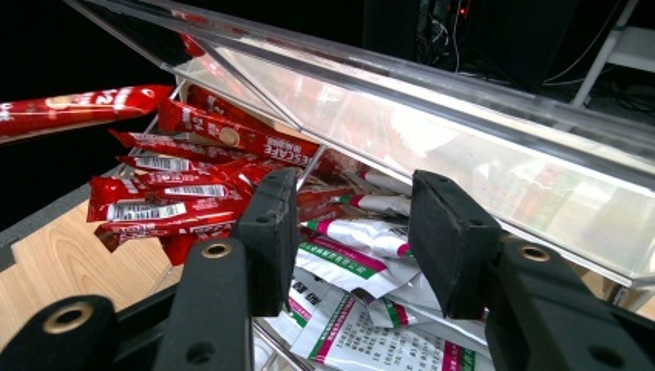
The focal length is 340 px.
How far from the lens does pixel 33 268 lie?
1.373 feet

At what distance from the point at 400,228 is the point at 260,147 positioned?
117 millimetres

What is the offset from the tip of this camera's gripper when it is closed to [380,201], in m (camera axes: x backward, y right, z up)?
(-0.061, 0.019, -0.002)

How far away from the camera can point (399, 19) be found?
130.8 cm

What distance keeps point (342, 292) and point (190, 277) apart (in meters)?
0.118

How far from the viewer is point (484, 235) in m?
0.070

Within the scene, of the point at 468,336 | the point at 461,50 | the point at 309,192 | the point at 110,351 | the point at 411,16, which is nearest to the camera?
the point at 110,351

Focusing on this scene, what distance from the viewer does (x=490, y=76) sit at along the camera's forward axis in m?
1.765

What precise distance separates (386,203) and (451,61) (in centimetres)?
183.6

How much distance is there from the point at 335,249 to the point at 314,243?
0.050ft

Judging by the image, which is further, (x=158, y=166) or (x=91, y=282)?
(x=91, y=282)

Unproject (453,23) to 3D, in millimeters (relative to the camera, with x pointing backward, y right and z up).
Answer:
(-1674, 634, 808)

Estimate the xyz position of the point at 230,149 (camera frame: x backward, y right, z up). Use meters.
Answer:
(-0.235, -0.067, 0.025)

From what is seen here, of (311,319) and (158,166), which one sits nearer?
(311,319)

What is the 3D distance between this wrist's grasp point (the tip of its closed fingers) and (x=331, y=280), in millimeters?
50

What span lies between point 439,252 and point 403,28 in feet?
4.694

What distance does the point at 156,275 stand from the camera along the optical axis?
1.328 ft

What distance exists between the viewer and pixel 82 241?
0.443 metres

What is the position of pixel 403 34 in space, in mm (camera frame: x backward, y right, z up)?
(-1346, 310, 605)

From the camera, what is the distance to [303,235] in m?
0.187

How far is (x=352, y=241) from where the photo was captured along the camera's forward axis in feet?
0.521

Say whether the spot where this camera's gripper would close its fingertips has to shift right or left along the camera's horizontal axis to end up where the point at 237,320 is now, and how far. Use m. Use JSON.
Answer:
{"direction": "left", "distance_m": 0.023}

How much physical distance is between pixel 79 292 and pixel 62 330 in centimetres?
43.3

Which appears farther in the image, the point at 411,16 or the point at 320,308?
the point at 411,16

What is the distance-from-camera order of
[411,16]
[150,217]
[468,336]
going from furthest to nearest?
[411,16], [150,217], [468,336]

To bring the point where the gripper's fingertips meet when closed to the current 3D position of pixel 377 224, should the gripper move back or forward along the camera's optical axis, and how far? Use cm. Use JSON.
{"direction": "forward", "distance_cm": 4.5}

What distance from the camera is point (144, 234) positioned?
0.166 m
